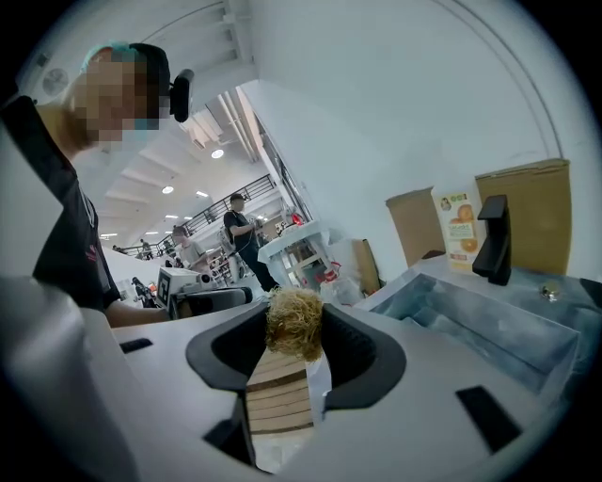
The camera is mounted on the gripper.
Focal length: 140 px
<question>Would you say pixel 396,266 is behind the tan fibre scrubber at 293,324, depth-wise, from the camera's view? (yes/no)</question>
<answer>yes</answer>
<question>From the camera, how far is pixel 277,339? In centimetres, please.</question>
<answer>9.5</answer>
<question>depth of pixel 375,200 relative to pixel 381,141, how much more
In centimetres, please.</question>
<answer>21.3</answer>
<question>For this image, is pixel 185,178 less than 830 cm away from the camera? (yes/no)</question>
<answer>yes</answer>
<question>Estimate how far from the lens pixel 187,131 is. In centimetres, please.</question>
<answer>308.3</answer>
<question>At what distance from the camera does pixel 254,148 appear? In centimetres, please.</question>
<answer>511.8</answer>
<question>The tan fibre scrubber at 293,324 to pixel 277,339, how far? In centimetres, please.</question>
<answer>1.9</answer>
